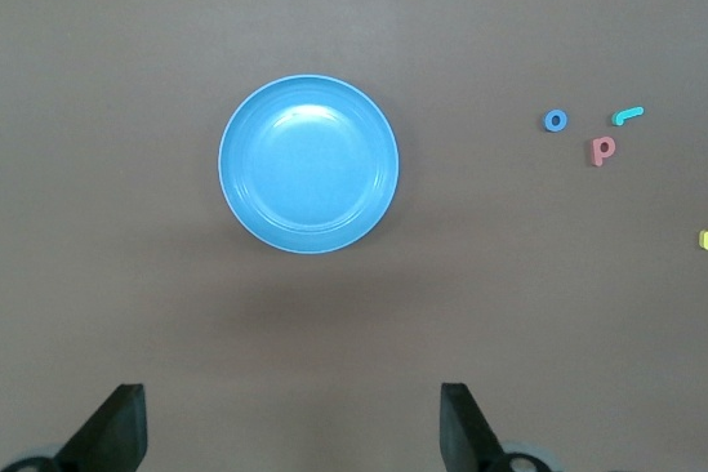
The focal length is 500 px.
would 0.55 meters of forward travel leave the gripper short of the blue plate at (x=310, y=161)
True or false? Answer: False
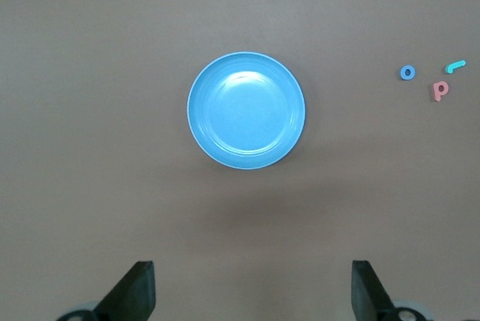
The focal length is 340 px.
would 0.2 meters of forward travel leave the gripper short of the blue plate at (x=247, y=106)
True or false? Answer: True
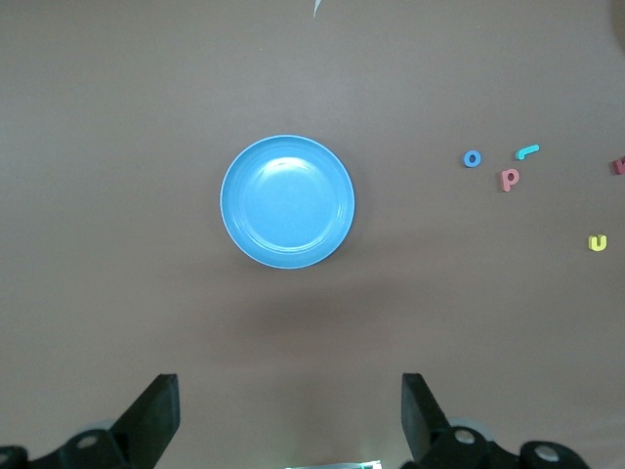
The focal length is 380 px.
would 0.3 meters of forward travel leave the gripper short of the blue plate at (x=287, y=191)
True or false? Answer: True
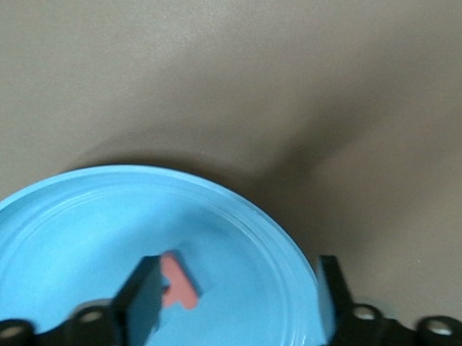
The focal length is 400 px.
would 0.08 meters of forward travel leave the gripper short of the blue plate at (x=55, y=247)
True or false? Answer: False
